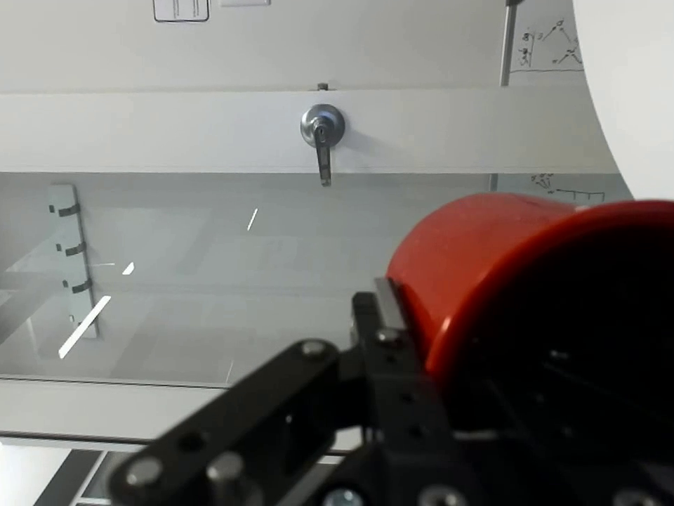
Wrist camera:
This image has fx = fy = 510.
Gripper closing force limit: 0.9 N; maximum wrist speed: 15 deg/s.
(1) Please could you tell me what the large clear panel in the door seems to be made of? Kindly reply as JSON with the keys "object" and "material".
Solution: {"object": "door panel", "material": "glass"}
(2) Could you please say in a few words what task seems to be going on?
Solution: Holding a cup with a gripper
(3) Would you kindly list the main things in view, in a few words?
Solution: Red cup, black gripper, door with glass panel, metal handle, whiteboard
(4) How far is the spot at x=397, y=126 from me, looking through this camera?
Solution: 1.17m, roughly.
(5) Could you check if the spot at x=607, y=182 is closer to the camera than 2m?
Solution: yes
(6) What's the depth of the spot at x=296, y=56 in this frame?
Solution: It's roughly 1.31m from the lens.
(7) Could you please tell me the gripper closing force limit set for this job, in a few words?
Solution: 0.9 N
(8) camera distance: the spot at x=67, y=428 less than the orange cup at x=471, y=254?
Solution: no
